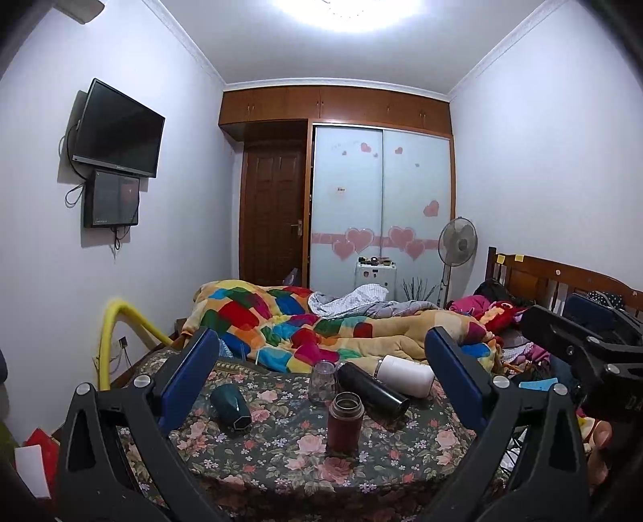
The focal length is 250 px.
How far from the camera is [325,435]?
0.397 m

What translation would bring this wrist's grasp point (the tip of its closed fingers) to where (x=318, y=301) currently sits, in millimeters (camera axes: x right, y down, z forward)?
(-18, 197, 1194)

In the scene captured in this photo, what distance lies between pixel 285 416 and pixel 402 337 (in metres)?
0.603

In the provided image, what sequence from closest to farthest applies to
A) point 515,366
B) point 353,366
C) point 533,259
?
point 353,366 → point 515,366 → point 533,259

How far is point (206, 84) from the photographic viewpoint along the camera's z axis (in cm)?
177.1

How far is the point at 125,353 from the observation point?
1077 mm

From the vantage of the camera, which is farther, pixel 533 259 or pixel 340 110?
pixel 340 110

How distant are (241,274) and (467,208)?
2751mm

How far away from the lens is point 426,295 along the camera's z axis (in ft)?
7.782

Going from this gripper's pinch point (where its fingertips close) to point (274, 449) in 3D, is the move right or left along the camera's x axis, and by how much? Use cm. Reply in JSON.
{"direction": "left", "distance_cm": 8.8}

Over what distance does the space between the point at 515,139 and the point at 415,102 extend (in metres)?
1.337

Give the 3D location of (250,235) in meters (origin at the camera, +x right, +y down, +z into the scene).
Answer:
(-0.901, -0.301, 3.029)

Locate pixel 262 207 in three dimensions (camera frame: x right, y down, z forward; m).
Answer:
(-0.743, -0.637, 2.978)

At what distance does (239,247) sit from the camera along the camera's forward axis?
10.033ft

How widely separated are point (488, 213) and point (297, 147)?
2296mm

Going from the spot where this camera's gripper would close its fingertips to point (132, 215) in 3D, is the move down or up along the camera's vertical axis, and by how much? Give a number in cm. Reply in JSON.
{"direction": "up", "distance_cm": 28.7}

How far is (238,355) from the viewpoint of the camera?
30.61 inches

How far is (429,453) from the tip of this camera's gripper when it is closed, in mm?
433

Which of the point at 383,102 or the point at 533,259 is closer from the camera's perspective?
the point at 533,259

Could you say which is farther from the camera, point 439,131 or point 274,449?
point 439,131

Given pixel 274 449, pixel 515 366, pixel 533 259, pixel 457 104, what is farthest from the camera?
pixel 457 104

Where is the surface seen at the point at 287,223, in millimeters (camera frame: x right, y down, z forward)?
(-430, -438, 2986)

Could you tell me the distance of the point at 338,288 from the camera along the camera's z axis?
8.088 ft

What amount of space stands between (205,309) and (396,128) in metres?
2.359

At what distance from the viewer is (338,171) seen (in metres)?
2.332

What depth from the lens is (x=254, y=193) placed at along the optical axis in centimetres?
296.0

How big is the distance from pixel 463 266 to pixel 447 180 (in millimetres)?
916
